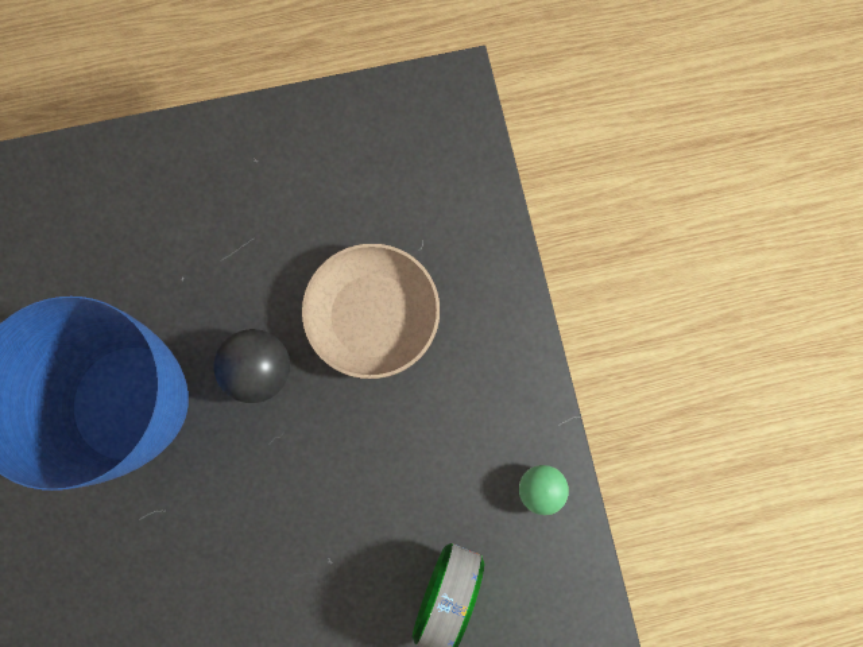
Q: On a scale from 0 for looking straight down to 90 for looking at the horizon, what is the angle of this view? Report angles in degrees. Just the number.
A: 11
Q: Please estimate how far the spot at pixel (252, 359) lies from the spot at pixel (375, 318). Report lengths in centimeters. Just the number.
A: 13
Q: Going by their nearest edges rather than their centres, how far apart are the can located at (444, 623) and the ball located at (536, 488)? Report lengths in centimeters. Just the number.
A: 6
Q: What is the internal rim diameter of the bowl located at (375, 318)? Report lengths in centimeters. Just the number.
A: 12
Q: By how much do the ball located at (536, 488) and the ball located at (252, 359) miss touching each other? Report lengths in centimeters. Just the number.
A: 23
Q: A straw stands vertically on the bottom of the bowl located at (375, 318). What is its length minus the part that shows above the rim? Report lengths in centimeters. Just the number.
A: 3
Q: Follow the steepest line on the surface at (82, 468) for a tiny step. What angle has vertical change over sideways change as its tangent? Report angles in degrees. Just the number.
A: 78
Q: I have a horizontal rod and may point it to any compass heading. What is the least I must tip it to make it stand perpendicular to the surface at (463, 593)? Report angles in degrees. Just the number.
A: 71
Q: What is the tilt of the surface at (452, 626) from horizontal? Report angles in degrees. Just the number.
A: 15
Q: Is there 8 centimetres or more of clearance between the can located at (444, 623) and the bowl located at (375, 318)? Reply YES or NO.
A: YES.
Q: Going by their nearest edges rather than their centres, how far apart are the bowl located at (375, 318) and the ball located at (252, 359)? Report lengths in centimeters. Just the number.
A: 2
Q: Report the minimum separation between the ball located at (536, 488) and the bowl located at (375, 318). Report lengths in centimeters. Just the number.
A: 14
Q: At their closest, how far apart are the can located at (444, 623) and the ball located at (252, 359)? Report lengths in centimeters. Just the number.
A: 20
